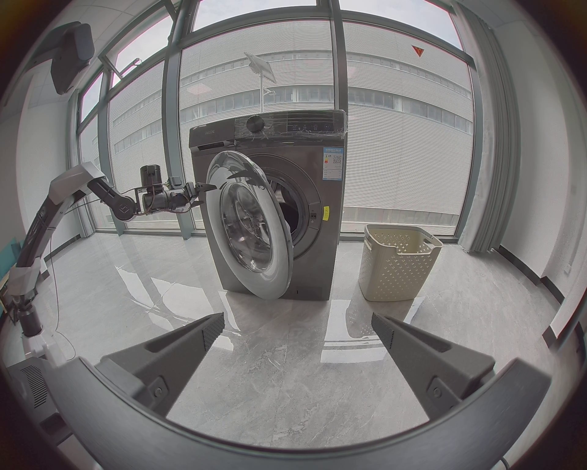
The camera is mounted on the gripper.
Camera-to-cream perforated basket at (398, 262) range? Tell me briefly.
Roughly 62.4 cm.
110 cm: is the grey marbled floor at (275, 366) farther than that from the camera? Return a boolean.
false
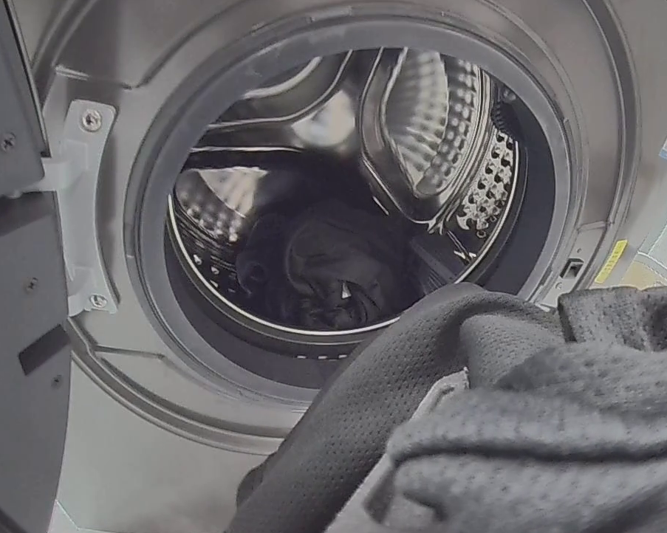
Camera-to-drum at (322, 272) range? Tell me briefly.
Roughly 41.6 cm.
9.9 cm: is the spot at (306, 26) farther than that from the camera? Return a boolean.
true
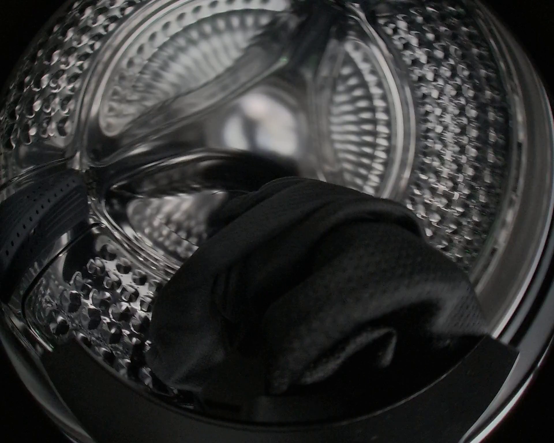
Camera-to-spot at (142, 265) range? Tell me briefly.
Roughly 16.9 cm.
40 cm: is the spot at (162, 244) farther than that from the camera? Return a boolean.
false
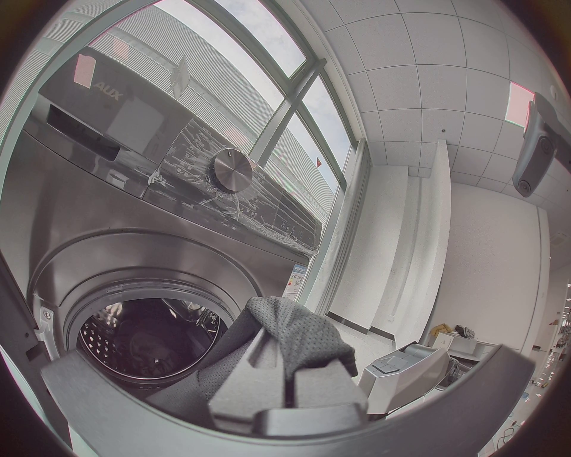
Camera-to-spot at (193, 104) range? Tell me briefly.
Roughly 65.4 cm.
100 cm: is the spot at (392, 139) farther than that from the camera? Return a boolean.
true
